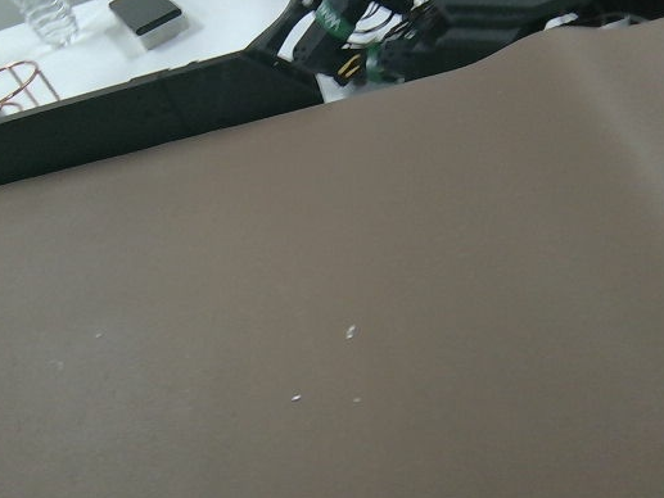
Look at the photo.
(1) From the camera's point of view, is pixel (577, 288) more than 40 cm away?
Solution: No.
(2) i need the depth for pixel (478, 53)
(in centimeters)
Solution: 41.5 cm.
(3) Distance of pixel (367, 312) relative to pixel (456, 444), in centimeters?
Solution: 7.9 cm.
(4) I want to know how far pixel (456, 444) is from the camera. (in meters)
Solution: 0.236 m.
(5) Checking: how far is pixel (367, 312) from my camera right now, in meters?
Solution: 0.291 m.
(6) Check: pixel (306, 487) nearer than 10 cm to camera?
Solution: No.
